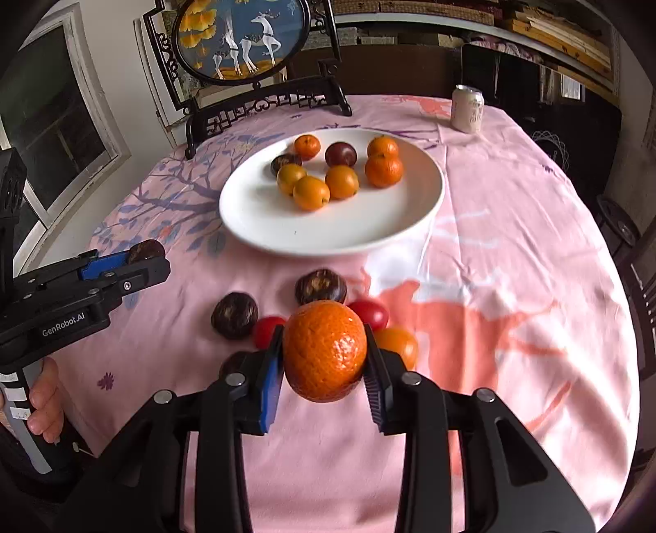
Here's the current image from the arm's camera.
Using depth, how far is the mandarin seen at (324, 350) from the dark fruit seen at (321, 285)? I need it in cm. about 10.8 cm
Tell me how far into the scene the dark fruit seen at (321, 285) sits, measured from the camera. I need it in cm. about 19.5 cm
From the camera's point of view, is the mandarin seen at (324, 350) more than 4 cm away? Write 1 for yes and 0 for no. 1
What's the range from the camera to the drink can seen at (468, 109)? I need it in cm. about 34.2 cm
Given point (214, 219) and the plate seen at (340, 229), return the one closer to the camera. the plate seen at (340, 229)
